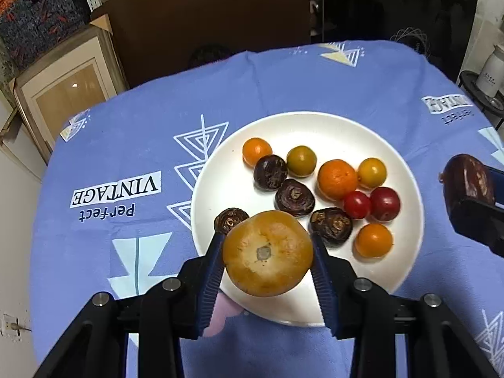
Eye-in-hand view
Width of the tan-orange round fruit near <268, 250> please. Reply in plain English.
From the image, the width of the tan-orange round fruit near <268, 250> is estimated at 1.6 inches.

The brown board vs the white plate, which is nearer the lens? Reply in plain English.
Of the white plate and the brown board, the one nearer the lens is the white plate.

